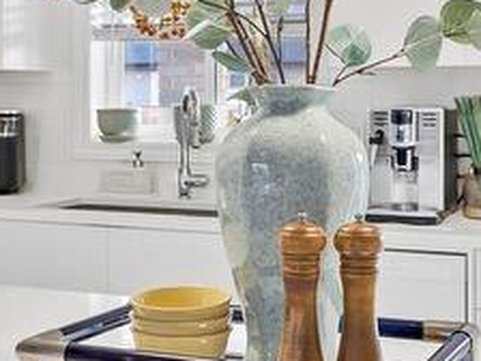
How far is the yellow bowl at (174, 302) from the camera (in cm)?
113.2
